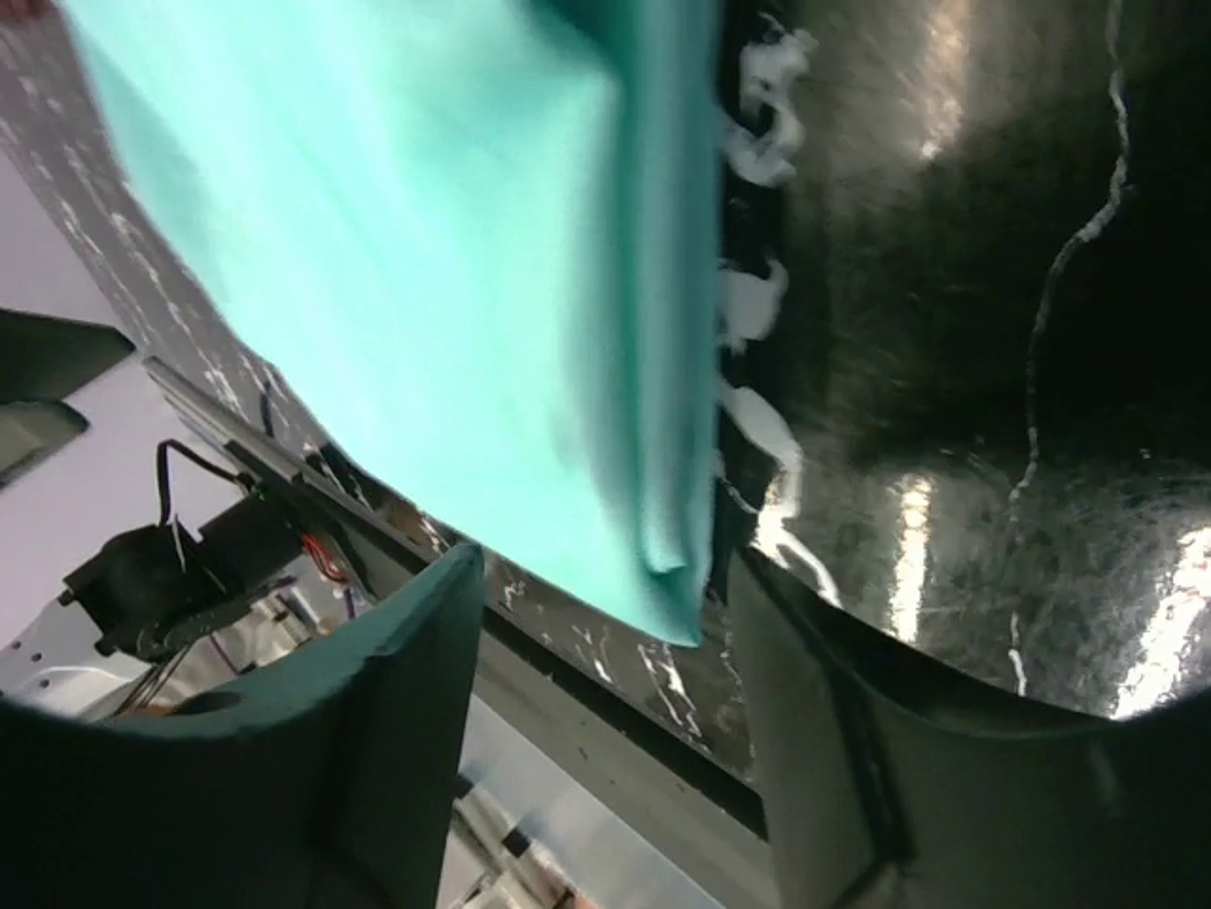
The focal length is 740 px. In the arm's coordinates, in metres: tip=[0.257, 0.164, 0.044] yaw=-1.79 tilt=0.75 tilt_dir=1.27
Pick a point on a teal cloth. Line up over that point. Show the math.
Teal cloth: pixel (443, 207)
Where the gripper would land: (640, 527)
Offset right in the picture ≈ -0.045 m
Offset up in the picture ≈ 0.056 m
Picture right, in the arm's axes = (cos(yaw), sin(yaw)) = (cos(-1.79), sin(-1.79)) = (-0.217, -0.976)
Picture up, in the arm's axes = (-sin(yaw), cos(yaw)) = (0.976, -0.217)
Move = offset right × picture right + offset up × picture up = -0.045 × (-0.217, -0.976) + 0.056 × (0.976, -0.217) = (0.064, 0.032) m
Target = tip + move = (0.257, 0.164) + (0.064, 0.032) = (0.321, 0.196) m
Length of the move = √(0.064² + 0.032²) = 0.072 m
Lined up before the move (within 0.02 m)? 0.072 ≥ 0.02, so no
